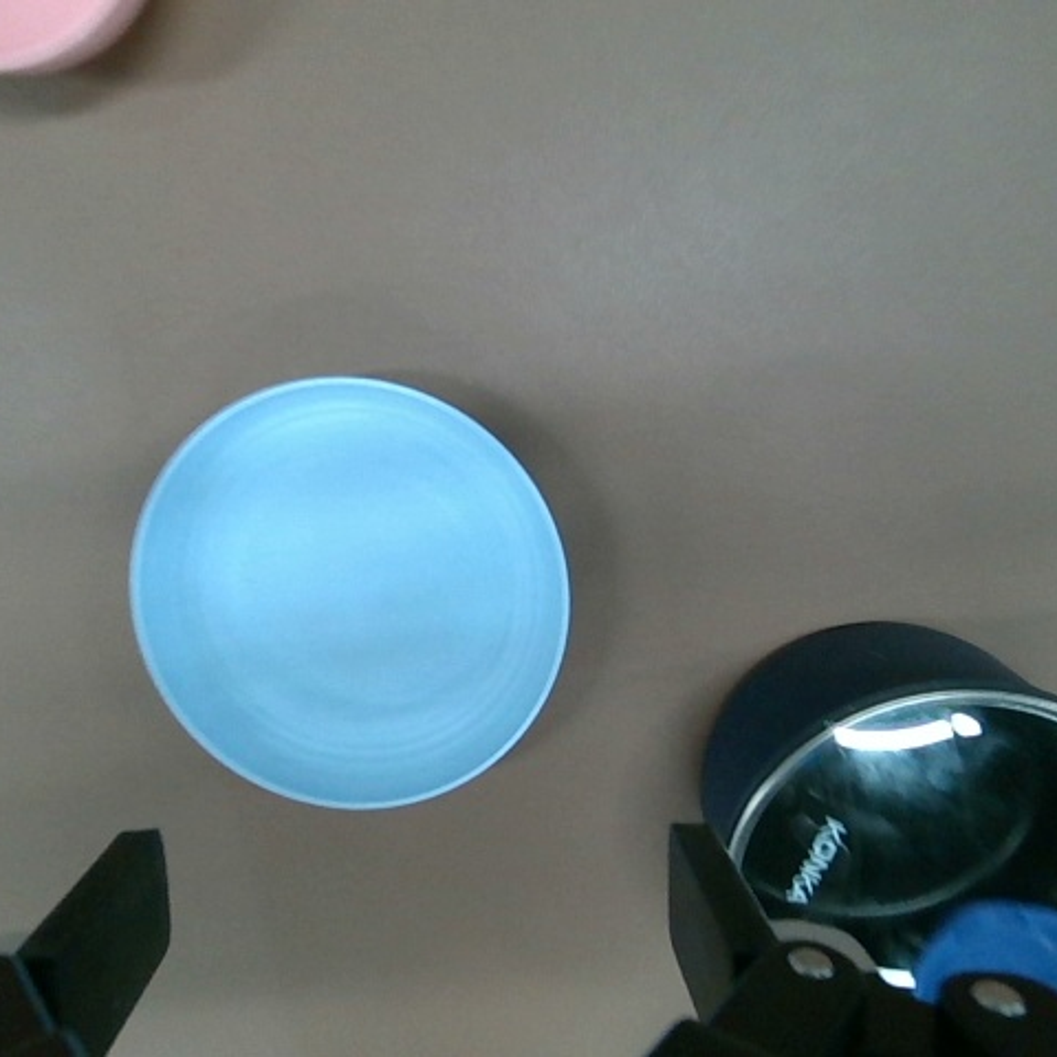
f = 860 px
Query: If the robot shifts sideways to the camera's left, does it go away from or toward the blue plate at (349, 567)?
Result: toward
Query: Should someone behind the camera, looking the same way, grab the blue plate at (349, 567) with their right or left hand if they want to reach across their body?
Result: right
